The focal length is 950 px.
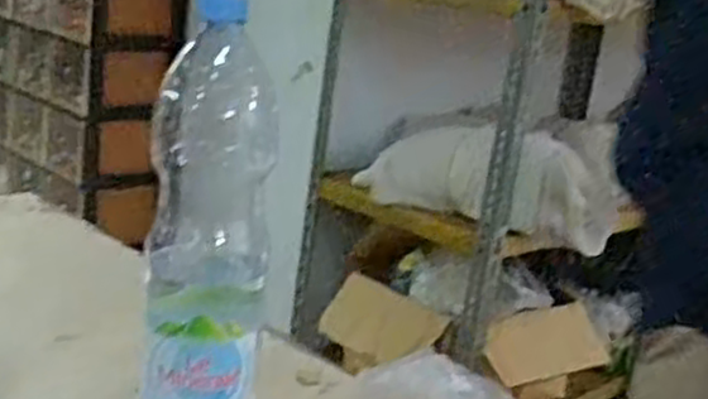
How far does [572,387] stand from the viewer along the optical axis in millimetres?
2032

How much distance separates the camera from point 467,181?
1.75 meters

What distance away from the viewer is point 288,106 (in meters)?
2.06

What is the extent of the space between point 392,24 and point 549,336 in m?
0.70

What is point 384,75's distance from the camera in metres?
1.93

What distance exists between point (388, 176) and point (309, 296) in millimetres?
387

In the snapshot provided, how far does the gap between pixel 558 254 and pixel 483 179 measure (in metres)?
0.25

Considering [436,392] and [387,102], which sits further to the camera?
[387,102]

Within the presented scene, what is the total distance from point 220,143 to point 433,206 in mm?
1183

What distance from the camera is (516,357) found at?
5.943ft

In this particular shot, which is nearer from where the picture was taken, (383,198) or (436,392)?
(436,392)

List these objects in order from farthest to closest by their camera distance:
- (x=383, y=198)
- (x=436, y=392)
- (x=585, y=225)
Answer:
(x=383, y=198) > (x=585, y=225) > (x=436, y=392)

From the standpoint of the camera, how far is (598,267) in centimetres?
190.3

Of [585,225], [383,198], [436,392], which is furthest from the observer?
[383,198]

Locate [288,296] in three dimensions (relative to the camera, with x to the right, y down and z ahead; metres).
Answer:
(-0.145, 0.216, 2.119)

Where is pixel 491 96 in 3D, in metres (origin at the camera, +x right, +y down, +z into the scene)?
(0.253, -0.190, 1.738)

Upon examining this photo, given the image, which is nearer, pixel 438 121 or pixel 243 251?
pixel 243 251

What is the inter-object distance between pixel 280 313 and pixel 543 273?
0.62 meters

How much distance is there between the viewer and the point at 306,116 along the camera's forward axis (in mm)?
2036

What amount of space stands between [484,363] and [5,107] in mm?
1567

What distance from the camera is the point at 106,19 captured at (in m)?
2.22

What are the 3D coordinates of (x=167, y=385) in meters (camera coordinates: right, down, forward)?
(-0.129, 0.129, 0.656)

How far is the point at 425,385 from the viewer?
61.9 centimetres
